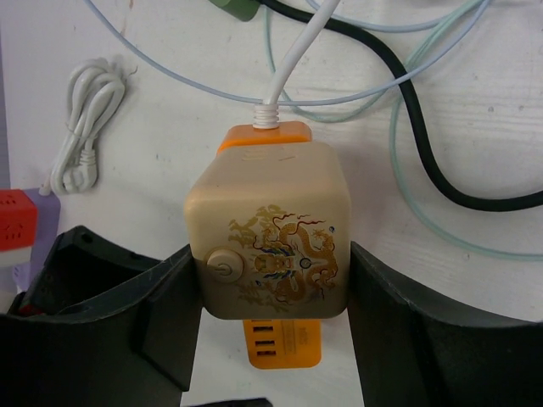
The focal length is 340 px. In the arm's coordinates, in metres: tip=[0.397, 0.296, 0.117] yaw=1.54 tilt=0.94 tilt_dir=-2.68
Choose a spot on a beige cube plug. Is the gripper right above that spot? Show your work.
Beige cube plug: at (268, 207)
Spot straight below the gripper: (275, 248)
Error right in the image ~ 0.018 m (as if seen from straight overhead; perspective puts the point's pixel left of the landing spot)
Error up in the image ~ 0.022 m
Image right, in the arm's axes = (cos(yaw), sin(yaw)) = (cos(1.54), sin(1.54)) = (0.031, 1.000)
Image up, in the arm's axes = (-sin(yaw), cos(yaw)) = (-1.000, 0.031)
Move = error right * image right + error up * image up = 0.018 * (0.031, 1.000) + 0.022 * (-1.000, 0.031) = (-0.021, 0.019) m
New position = tip + move = (0.397, 0.296) + (-0.021, 0.019) = (0.376, 0.315) m
Distance to move = sqrt((-0.021)**2 + 0.019**2) = 0.028 m
Lined up (within 0.02 m)? 0.028 >= 0.02, so no
